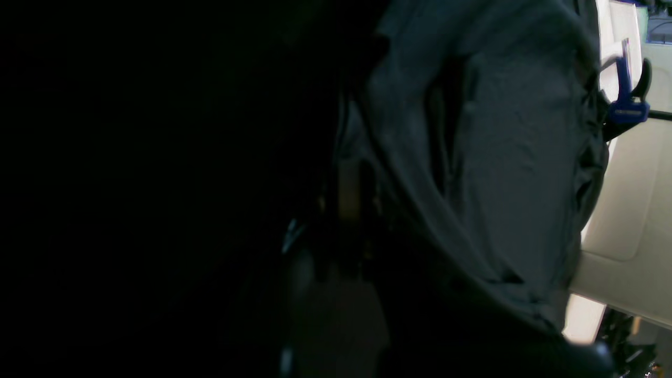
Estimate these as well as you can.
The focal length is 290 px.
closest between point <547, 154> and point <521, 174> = point <521, 174>
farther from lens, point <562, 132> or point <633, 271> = point <633, 271>
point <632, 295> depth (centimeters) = 68.7
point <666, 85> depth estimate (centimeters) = 69.9
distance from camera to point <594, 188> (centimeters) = 62.9
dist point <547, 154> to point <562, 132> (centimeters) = 6.2
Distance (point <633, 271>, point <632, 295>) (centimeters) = 5.9
